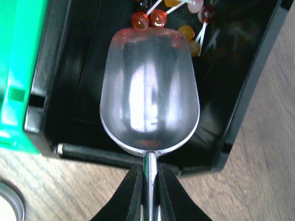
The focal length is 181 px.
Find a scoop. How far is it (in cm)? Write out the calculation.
Position in the image: (150, 101)
Opposite edges: (102, 124), (197, 124)
Apparent size = 197 - 102 = 95 px
Actual size ≈ 5.7 cm
Depth = focal length * actual size / apparent size = 181 * 5.7 / 95 = 10.9 cm
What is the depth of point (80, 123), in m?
0.17
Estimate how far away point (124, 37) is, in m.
0.14
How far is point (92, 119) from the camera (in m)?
0.17
